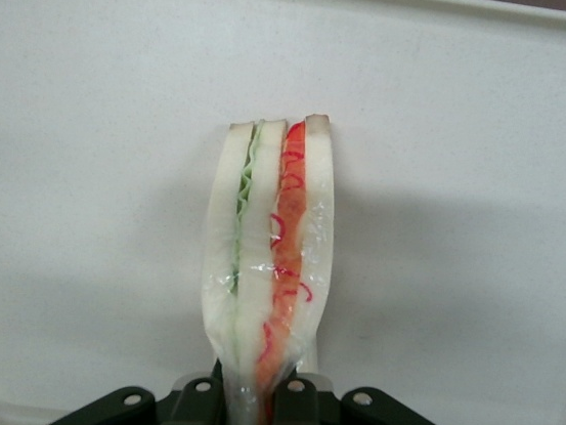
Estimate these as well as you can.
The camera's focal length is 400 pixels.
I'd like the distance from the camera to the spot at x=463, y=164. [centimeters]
20.0 cm
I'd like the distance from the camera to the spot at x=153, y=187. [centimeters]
20.7 cm
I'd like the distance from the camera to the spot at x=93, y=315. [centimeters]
22.4 cm
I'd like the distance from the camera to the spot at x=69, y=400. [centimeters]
23.7 cm
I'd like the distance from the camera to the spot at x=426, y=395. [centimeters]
23.0 cm
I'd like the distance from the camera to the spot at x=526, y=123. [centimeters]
19.4 cm
